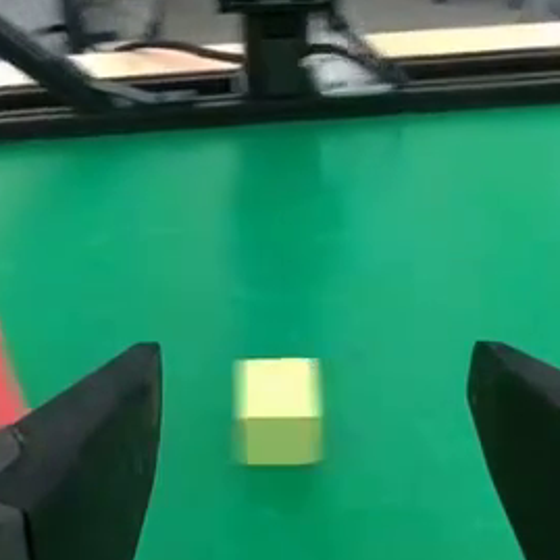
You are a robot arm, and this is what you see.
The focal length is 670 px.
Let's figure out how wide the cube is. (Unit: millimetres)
33
